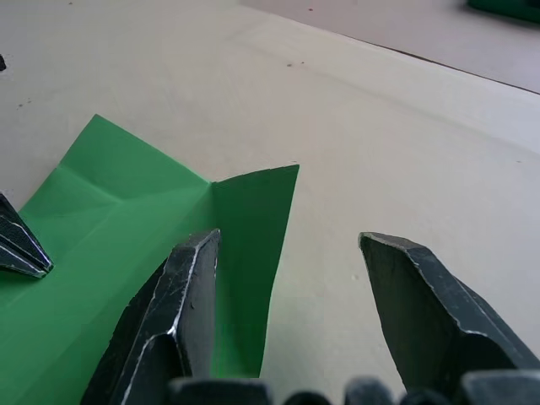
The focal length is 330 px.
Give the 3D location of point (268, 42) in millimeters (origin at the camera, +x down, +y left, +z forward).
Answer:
(-113, 1, 236)

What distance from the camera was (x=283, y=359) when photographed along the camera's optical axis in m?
0.11

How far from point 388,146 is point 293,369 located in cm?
11.9

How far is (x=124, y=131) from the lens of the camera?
0.18 metres

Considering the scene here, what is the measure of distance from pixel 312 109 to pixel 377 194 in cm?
6.9

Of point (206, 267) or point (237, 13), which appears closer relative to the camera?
point (206, 267)

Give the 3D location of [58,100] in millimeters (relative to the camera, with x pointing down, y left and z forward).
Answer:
(-64, 136, 211)

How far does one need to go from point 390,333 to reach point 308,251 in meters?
0.06

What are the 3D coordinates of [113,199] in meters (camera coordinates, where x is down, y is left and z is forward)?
(0.000, 0.076, 0.161)

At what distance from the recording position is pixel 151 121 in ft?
0.63

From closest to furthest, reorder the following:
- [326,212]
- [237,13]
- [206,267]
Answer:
[206,267] → [326,212] → [237,13]

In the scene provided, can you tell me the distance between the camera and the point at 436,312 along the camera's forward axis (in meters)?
0.06

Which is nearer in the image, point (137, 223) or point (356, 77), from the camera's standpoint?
point (137, 223)

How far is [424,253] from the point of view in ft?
0.24

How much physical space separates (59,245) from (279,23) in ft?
0.69

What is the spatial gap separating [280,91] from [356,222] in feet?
0.34

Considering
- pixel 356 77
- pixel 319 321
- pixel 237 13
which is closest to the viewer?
pixel 319 321

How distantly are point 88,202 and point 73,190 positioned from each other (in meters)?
0.01

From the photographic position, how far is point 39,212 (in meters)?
0.16

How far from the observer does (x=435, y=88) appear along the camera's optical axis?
19.0 centimetres

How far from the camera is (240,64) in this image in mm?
225

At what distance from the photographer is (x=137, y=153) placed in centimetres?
17.4

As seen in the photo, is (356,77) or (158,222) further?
(356,77)
